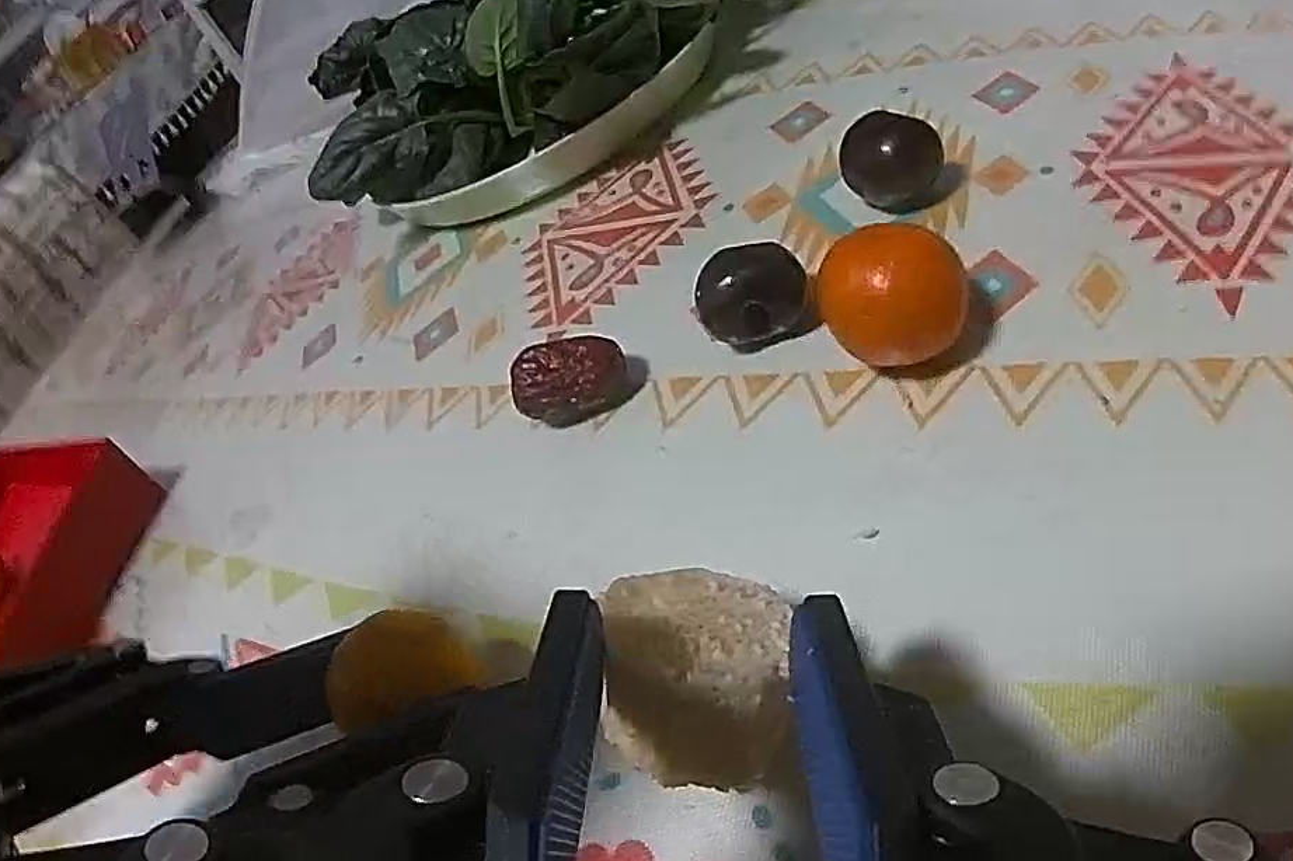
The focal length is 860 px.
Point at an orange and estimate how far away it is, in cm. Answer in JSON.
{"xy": [891, 283], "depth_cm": 17.1}
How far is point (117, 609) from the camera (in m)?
0.268
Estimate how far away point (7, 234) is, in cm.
67.4
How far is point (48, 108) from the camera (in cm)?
125.7
